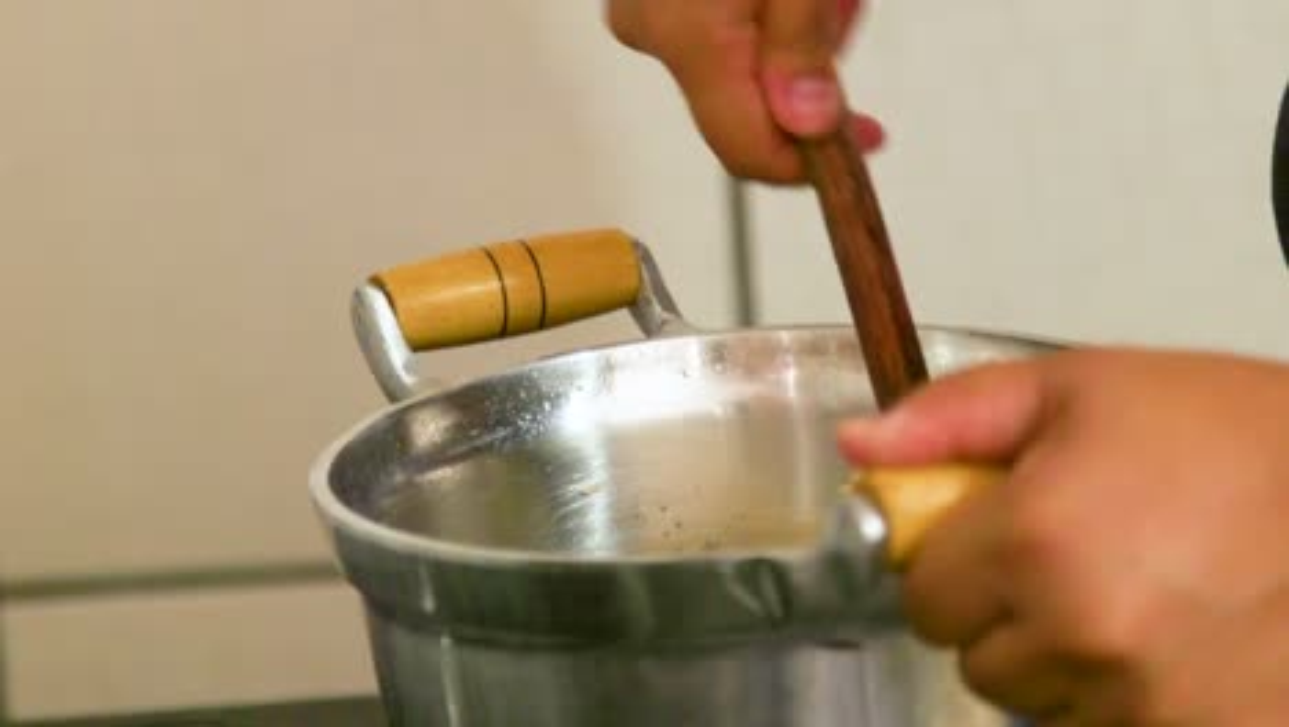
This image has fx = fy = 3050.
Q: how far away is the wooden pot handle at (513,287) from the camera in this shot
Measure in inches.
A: 43.3 inches
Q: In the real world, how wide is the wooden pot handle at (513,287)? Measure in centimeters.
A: 3.3 centimeters
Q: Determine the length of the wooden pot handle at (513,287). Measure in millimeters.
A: 90 millimeters
